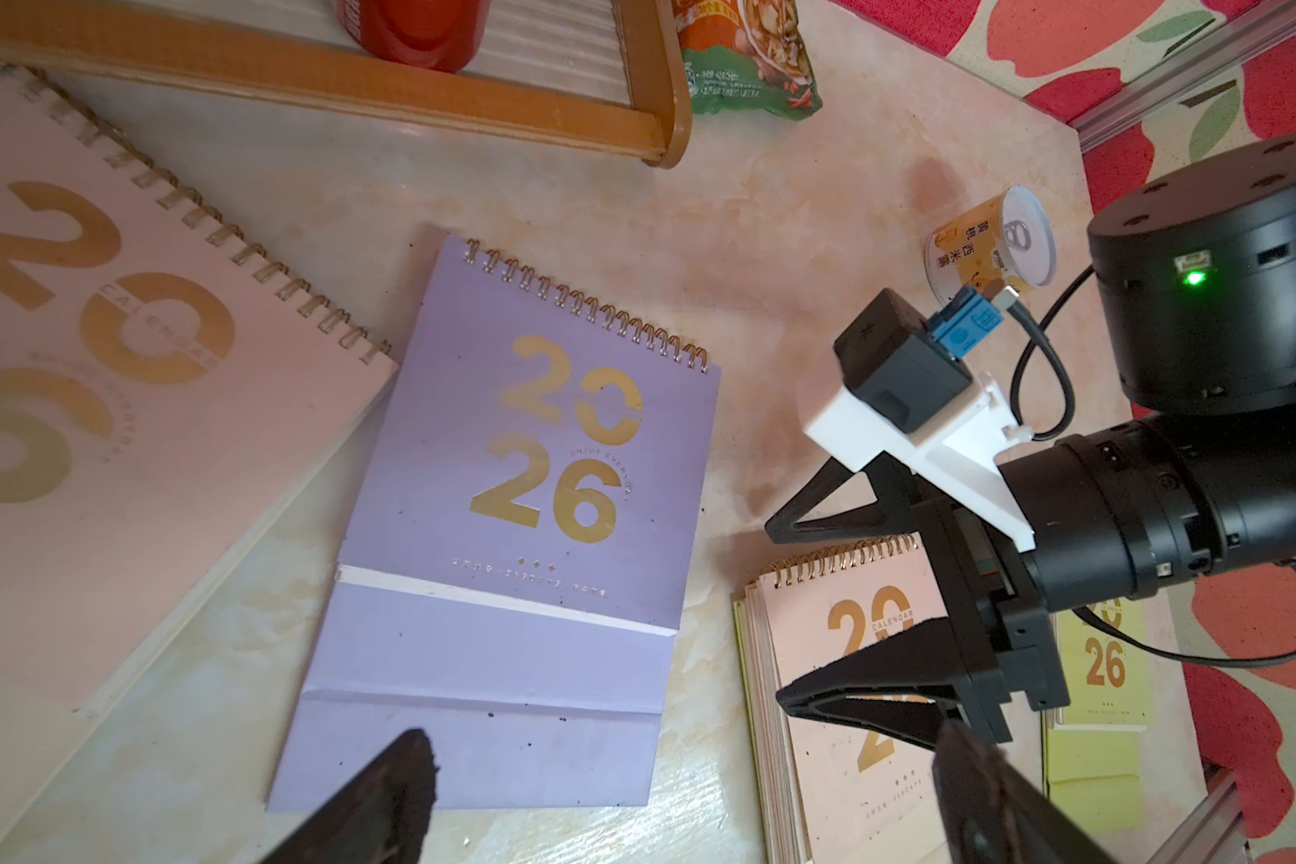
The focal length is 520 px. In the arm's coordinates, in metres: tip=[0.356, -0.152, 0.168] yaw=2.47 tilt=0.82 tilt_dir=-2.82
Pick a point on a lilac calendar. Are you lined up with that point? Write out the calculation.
Lilac calendar: at (501, 624)
Where the gripper would land if it went straight down: (499, 641)
Offset right in the picture ≈ -0.001 m
Offset up in the picture ≈ 0.007 m
Picture right, in the arm's axes = (cos(yaw), sin(yaw)) = (cos(2.47), sin(2.47)) = (-0.783, 0.622)
Picture up, in the arm's axes = (-sin(yaw), cos(yaw)) = (-0.622, -0.783)
Move = offset right * picture right + offset up * picture up = -0.001 * (-0.783, 0.622) + 0.007 * (-0.622, -0.783) = (-0.004, -0.006) m
Goal = tip + move = (0.356, -0.152) + (-0.004, -0.006) = (0.352, -0.158) m
Distance to move = sqrt((-0.004)^2 + (-0.006)^2) = 0.007 m
Lined up (within 0.02 m)? 0.007 < 0.02, so yes
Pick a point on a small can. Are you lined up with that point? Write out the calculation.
Small can: at (990, 250)
Where the gripper would land if it went straight down: (499, 641)
Offset right in the picture ≈ 0.326 m
Offset up in the picture ≈ 0.240 m
Picture right, in the arm's axes = (cos(yaw), sin(yaw)) = (cos(2.47), sin(2.47)) = (-0.783, 0.622)
Picture up, in the arm's axes = (-sin(yaw), cos(yaw)) = (-0.622, -0.783)
Move = offset right * picture right + offset up * picture up = 0.326 * (-0.783, 0.622) + 0.240 * (-0.622, -0.783) = (-0.405, 0.015) m
Goal = tip + move = (0.356, -0.152) + (-0.405, 0.015) = (-0.049, -0.137) m
Distance to move = sqrt((-0.405)^2 + 0.015^2) = 0.405 m
Lined up (within 0.02 m)? 0.405 >= 0.02, so no
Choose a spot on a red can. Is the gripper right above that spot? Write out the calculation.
Red can: at (407, 28)
Where the gripper would land if it went straight down: (499, 641)
Offset right in the picture ≈ -0.056 m
Offset up in the picture ≈ 0.229 m
Picture right, in the arm's axes = (cos(yaw), sin(yaw)) = (cos(2.47), sin(2.47)) = (-0.783, 0.622)
Picture up, in the arm's axes = (-sin(yaw), cos(yaw)) = (-0.622, -0.783)
Move = offset right * picture right + offset up * picture up = -0.056 * (-0.783, 0.622) + 0.229 * (-0.622, -0.783) = (-0.099, -0.214) m
Goal = tip + move = (0.356, -0.152) + (-0.099, -0.214) = (0.257, -0.366) m
Distance to move = sqrt((-0.099)^2 + (-0.214)^2) = 0.236 m
Lined up (within 0.02 m)? 0.236 >= 0.02, so no
